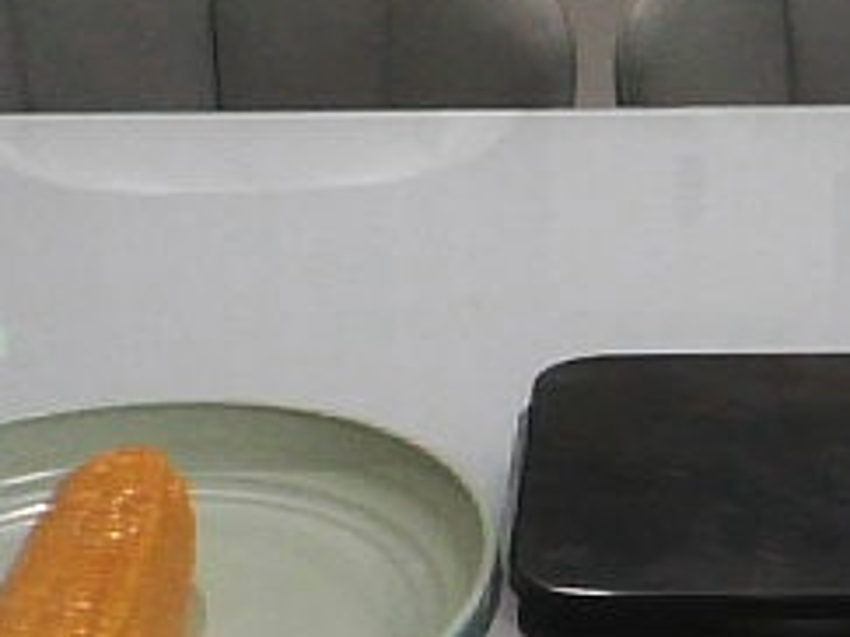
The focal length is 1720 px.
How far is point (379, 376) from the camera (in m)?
0.621
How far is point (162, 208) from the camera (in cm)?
81.1
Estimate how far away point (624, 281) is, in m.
0.711
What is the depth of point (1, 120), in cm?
116.1
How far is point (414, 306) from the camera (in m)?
0.687
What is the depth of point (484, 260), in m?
0.739
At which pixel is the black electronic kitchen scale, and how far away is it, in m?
(785, 596), 0.394 m
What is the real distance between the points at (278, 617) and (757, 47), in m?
0.814
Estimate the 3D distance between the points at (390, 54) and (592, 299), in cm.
55.3
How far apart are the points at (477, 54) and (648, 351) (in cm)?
55.0
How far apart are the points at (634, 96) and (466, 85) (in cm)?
11.4
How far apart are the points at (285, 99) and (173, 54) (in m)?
0.084
